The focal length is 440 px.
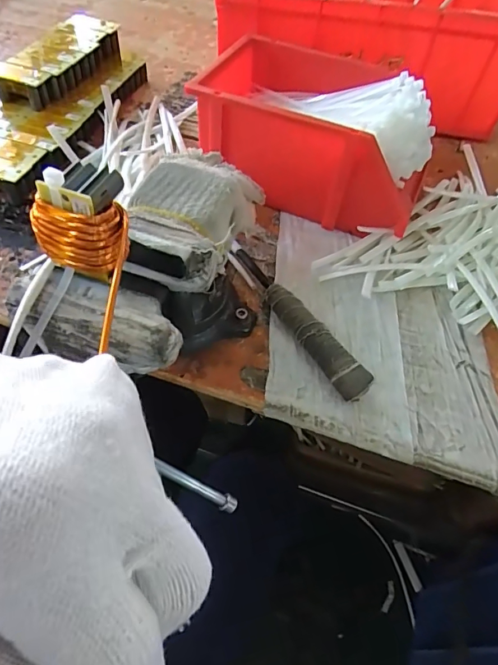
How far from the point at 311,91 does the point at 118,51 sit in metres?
0.294

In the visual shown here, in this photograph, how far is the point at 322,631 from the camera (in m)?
0.922

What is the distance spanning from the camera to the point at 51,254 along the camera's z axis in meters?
0.250

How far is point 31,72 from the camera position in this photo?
20.65 inches

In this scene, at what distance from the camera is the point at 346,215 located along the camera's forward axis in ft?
1.576

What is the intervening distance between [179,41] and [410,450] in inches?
29.23

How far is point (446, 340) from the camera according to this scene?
0.422 m

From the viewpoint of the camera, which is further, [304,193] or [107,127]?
[107,127]

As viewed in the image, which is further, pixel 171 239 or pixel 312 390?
pixel 312 390

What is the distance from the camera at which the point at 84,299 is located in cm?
26.5

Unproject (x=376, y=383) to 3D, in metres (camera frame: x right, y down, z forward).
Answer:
(0.110, 0.044, 0.385)

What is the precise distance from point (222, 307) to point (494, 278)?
27.7 cm

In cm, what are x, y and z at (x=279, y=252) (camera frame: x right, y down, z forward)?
(3.2, -8.4, 47.1)

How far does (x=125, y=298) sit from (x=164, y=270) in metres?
0.042

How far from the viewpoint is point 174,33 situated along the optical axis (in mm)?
762

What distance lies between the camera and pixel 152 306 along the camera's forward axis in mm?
261

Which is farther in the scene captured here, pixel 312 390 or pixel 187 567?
pixel 312 390

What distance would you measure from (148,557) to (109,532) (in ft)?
0.048

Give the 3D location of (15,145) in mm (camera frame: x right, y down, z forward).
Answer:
(-260, -208, 494)

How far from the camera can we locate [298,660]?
2.936 feet

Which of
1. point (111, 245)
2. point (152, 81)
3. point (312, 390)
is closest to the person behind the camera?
point (111, 245)

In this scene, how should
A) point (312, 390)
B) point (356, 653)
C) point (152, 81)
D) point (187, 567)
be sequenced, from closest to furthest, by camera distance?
point (187, 567)
point (312, 390)
point (152, 81)
point (356, 653)

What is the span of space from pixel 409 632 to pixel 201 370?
94.3 cm
